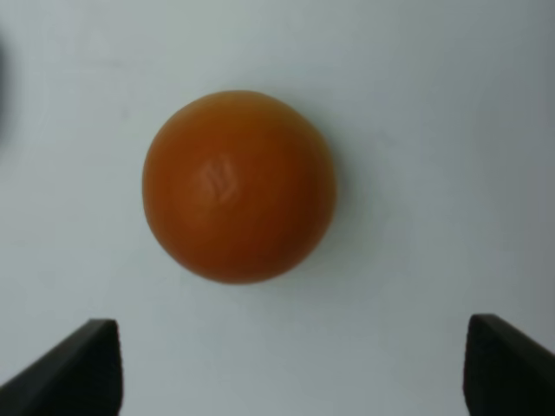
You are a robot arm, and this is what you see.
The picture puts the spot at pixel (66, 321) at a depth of 222 mm.
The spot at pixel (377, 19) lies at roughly 191 mm from the camera.
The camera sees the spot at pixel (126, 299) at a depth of 218 mm.
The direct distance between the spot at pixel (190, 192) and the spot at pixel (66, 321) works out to 109 mm.
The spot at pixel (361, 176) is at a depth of 201 mm.
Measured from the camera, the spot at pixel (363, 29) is 192 mm away.
